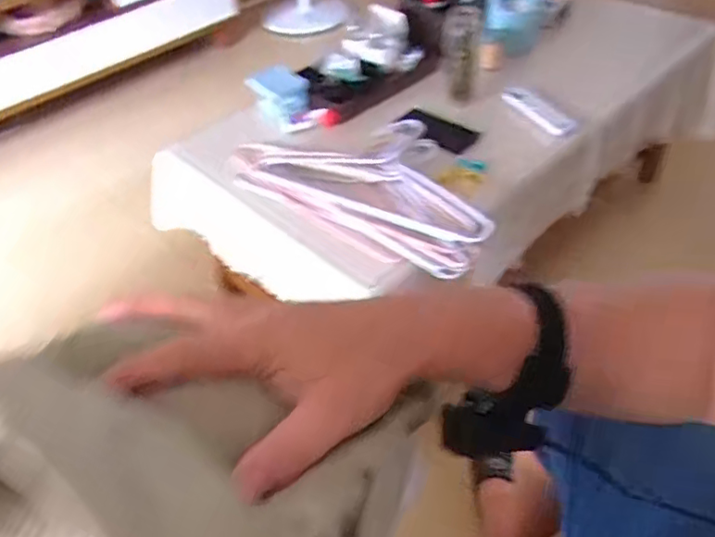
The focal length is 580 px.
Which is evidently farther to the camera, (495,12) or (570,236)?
(570,236)

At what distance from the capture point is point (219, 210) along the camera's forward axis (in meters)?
1.017

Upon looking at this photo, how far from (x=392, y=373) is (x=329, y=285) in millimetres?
568

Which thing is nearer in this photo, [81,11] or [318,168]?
[318,168]

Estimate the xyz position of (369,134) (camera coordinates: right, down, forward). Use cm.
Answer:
(2.1, -24.1, 104.0)

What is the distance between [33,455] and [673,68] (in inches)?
58.26

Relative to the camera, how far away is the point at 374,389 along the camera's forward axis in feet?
1.025

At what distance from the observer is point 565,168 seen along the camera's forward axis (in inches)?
43.86

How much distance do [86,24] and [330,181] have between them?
132.0 cm

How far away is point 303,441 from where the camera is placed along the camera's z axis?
27.8 cm

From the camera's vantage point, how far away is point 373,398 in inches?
12.13

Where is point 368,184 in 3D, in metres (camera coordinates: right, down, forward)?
(0.017, -0.137, 0.947)

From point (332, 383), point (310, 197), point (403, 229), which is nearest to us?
point (332, 383)

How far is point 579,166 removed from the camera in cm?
116.4

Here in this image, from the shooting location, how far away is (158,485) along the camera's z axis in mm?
212

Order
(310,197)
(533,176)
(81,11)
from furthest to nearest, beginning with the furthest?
(81,11)
(533,176)
(310,197)

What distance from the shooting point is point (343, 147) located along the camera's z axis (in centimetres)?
105.6

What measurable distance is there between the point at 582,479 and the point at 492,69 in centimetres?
95.0

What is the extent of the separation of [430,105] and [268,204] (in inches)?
14.52

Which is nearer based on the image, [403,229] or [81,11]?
[403,229]

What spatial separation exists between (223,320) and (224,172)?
2.416ft

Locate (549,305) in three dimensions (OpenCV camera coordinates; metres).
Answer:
(0.121, 0.024, 0.363)

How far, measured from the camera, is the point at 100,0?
1.779 metres
